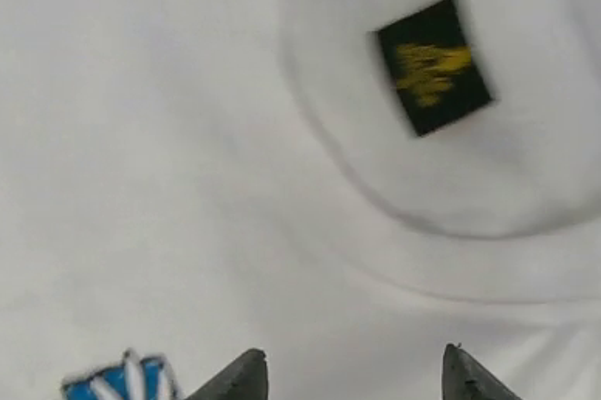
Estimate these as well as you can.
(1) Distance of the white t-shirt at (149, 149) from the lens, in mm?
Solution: I'd estimate 250 mm.
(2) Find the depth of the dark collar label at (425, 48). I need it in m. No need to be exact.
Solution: The camera is 0.21 m from the dark collar label at (425, 48).
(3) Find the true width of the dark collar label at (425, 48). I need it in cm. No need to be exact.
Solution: Around 3 cm across.
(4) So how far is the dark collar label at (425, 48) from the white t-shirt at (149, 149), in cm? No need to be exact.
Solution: They're about 12 cm apart.
